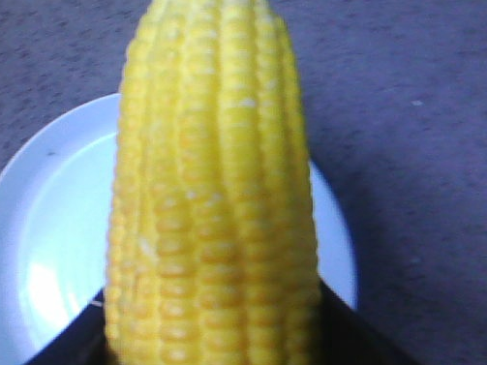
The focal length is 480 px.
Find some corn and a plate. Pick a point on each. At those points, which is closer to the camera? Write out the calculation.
Corn: at (214, 220), depth ≈ 8.1 cm
Plate: at (34, 239), depth ≈ 25.2 cm
Comparison: 8.1 < 25.2
Closer to the camera: corn
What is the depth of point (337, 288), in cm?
22.2
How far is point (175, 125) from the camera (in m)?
0.09
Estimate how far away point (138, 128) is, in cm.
9.3
